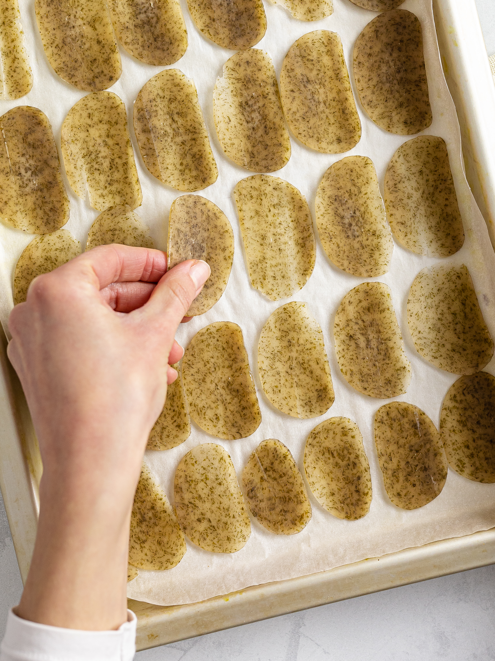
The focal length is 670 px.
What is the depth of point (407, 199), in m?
0.404
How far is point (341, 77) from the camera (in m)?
0.405
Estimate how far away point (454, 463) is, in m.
0.406
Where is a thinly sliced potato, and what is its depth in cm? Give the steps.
Location: (276, 235)
Endpoints: (263, 174), (288, 296)
Apparent size = √((288 − 263)² + (296 − 174)²) = 125 px
Physical size ≈ 7.5 cm
Depth = focal length × physical size ÷ apparent size = 670 × 7.5 ÷ 125 = 40.2 cm
